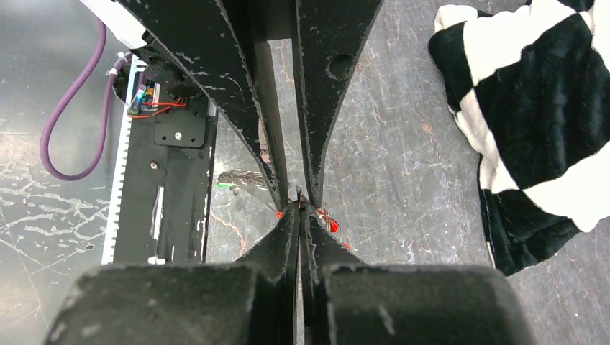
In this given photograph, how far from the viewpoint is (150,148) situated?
0.434 m

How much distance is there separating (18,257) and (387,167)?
512 mm

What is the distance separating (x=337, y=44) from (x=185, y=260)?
40.6 cm

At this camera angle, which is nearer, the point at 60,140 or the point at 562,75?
the point at 562,75

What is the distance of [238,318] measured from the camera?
3.1cm

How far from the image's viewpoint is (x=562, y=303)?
48.6 cm

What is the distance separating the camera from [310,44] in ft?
0.262

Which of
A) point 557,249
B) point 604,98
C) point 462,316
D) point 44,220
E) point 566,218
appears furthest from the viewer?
point 557,249

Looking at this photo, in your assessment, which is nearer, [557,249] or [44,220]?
[44,220]

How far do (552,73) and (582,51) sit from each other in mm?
33

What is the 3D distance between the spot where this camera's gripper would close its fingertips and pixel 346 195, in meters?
0.324

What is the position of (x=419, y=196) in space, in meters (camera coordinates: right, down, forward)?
(0.181, 0.036, 0.483)

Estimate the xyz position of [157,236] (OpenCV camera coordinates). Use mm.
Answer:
(-197, 84, 416)

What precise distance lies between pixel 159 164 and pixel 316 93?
39.3 cm

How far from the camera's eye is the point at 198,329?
0.098ft

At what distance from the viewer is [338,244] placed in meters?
0.094

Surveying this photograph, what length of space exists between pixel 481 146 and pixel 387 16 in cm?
26.9

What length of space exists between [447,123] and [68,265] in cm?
58.6

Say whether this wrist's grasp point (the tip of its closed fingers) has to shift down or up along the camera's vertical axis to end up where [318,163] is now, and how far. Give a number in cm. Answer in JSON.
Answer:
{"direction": "up", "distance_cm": 2.1}

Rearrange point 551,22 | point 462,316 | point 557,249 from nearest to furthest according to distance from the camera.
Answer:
point 462,316 < point 551,22 < point 557,249

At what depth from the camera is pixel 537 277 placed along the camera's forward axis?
48.7 centimetres

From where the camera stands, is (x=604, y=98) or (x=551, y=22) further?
(x=551, y=22)

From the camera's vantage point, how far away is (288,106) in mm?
477

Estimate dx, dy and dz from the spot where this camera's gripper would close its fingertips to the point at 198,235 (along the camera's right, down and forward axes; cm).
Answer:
(-14.2, 6.8, 27.7)

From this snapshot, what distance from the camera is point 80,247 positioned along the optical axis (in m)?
0.401

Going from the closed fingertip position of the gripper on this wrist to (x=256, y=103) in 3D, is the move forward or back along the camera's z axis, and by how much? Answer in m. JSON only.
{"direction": "back", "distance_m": 0.049}

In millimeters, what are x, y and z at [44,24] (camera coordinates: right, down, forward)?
(-372, -215, 443)
